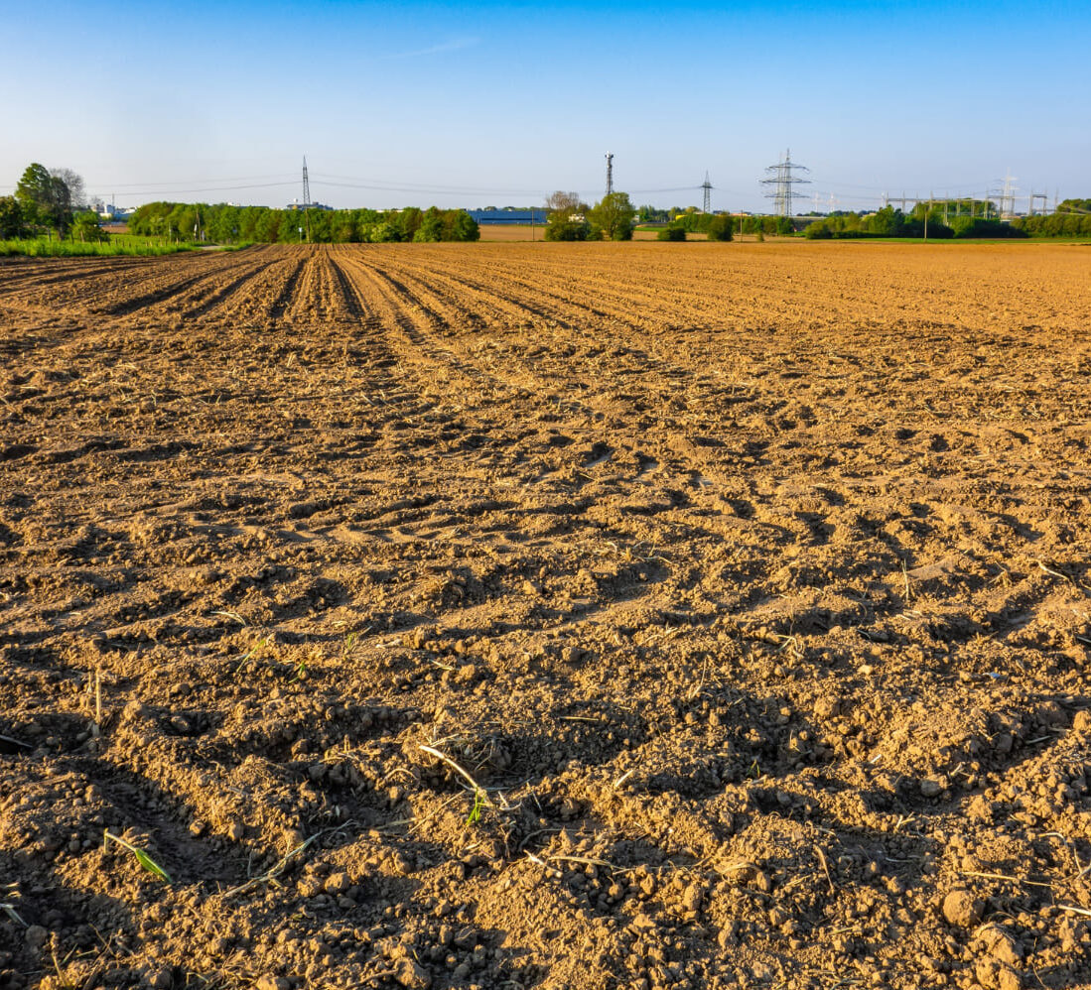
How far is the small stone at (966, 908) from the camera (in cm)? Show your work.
Endpoints: (942, 908), (984, 908)
True size ≈ 11.7 cm
Size in pixels = 984 - 942 = 42 px
Focal length ≈ 850 px
Distance from the camera = focal length * true size / size in pixels = 850 * 11.7 / 42 = 236.8 cm
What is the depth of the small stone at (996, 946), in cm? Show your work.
Endpoints: (977, 930), (1021, 966)
True size ≈ 15.0 cm
Size in pixels = sqrt((1021 - 977)^2 + (966 - 930)^2) = 57 px
Distance from the camera = focal length * true size / size in pixels = 850 * 15.0 / 57 = 223.7 cm
